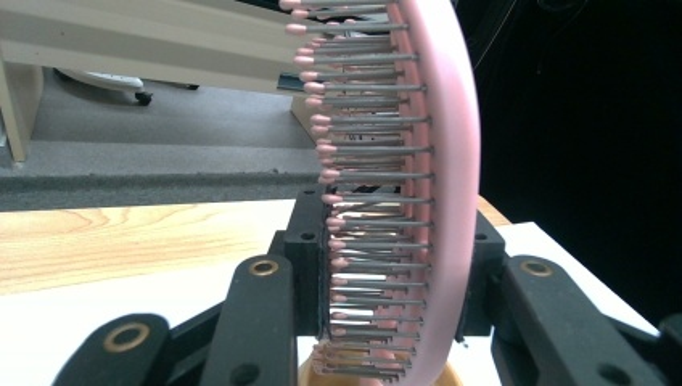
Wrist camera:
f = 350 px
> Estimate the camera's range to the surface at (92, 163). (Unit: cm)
The camera is 120.0 cm from the surface at (92, 163).
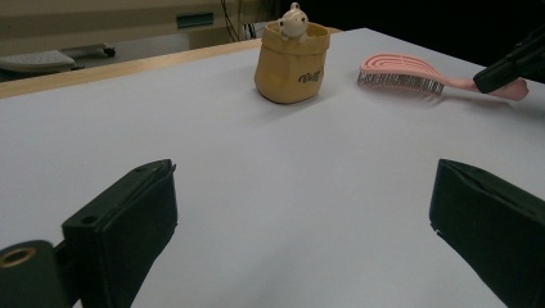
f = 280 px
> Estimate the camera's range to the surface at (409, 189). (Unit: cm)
The camera is 23.8 cm from the surface at (409, 189).
